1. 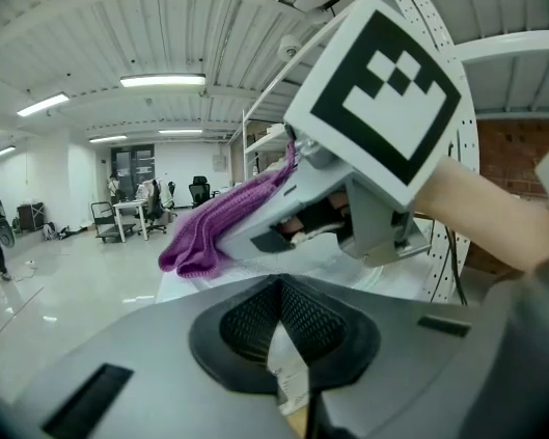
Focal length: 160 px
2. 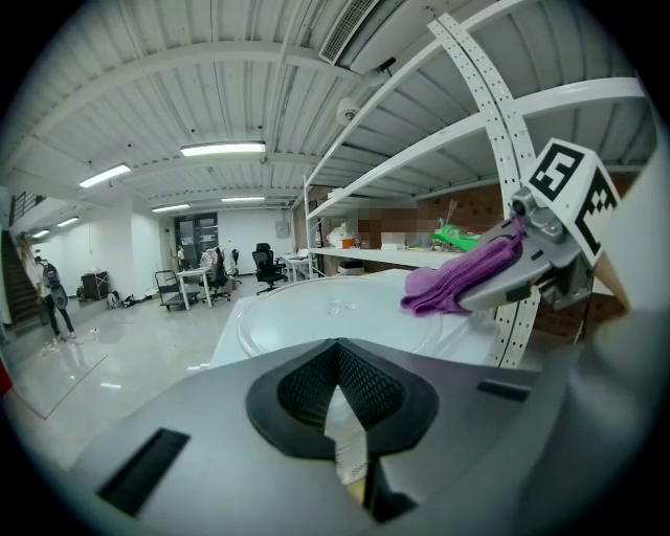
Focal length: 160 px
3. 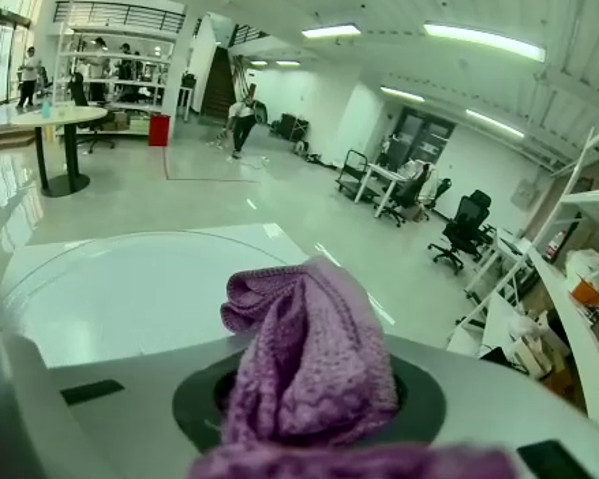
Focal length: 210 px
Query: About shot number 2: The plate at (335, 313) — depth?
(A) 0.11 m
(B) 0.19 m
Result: B
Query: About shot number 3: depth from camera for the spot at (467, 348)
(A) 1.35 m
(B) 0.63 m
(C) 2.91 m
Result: A
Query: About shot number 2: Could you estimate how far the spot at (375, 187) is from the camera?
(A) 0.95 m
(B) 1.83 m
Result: A
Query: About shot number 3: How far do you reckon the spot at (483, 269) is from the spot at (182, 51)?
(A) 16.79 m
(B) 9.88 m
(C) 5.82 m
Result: C
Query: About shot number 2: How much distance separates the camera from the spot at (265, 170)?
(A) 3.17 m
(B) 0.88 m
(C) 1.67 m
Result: A
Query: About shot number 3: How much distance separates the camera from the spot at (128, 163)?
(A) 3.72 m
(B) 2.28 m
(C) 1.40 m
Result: B
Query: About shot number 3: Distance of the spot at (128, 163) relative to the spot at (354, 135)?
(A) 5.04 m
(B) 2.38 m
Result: A
